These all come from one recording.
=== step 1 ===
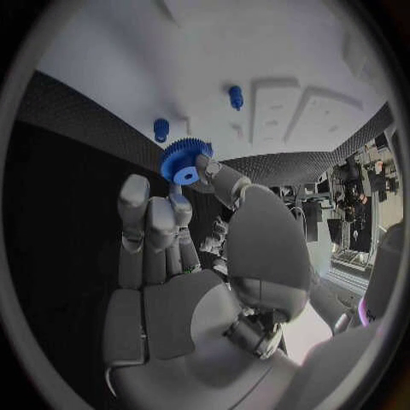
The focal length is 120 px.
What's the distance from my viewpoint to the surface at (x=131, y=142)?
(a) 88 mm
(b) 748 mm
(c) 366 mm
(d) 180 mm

(d) 180 mm

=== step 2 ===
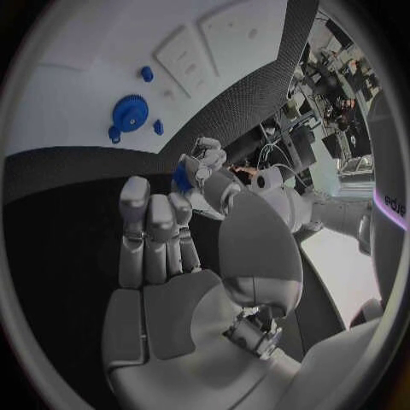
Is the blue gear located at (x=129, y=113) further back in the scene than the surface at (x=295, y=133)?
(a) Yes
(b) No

(b) No

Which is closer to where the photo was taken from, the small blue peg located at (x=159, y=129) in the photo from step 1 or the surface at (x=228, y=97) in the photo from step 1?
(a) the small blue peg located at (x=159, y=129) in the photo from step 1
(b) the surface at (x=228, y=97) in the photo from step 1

(b) the surface at (x=228, y=97) in the photo from step 1

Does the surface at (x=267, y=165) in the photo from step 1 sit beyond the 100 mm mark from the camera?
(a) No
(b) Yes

(b) Yes

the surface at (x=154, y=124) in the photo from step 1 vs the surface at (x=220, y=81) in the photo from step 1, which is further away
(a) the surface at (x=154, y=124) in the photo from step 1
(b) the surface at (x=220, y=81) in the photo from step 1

(a) the surface at (x=154, y=124) in the photo from step 1

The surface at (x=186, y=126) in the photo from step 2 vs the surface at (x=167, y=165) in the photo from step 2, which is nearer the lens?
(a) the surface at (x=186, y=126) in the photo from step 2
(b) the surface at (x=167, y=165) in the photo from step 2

(a) the surface at (x=186, y=126) in the photo from step 2

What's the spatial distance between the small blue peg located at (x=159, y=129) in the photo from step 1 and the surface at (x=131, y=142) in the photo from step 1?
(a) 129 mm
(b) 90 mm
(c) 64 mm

(b) 90 mm

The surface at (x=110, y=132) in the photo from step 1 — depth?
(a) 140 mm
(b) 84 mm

(a) 140 mm

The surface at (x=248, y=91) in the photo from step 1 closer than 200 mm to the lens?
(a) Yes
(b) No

(a) Yes

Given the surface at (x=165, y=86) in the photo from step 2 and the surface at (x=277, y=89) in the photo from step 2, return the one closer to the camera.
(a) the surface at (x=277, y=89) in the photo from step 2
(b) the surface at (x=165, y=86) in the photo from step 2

(b) the surface at (x=165, y=86) in the photo from step 2

